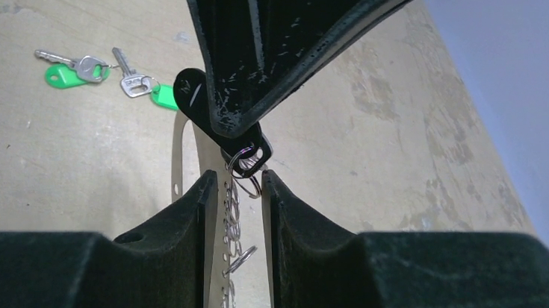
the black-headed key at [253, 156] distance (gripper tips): 1.8 cm
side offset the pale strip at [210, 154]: left by 1.4 cm
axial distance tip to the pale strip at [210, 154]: 0.9 cm
